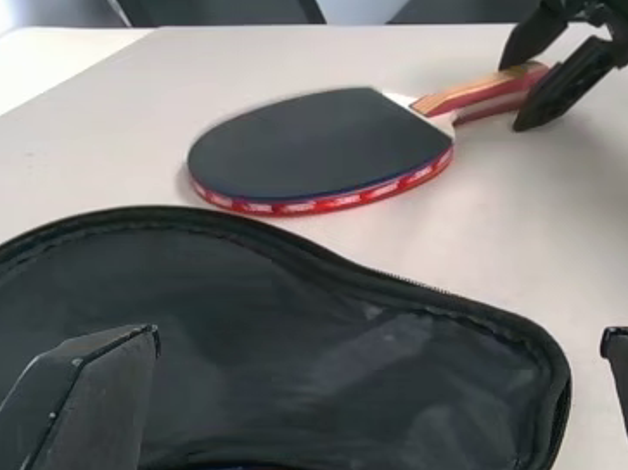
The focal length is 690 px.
the spot at pixel (507, 306) camera depth (centimetres)	29.2
true distance the spot at pixel (611, 61) to the spot at pixel (170, 139) (centimetres)	30.4
depth of the spot at pixel (611, 61) (centimetres)	42.9
camera-to-spot at pixel (170, 139) distance (centimetres)	51.7
the spot at pixel (9, 270) distance from viewpoint (centimetres)	35.1
the spot at pixel (172, 339) camera range (centimetres)	28.9
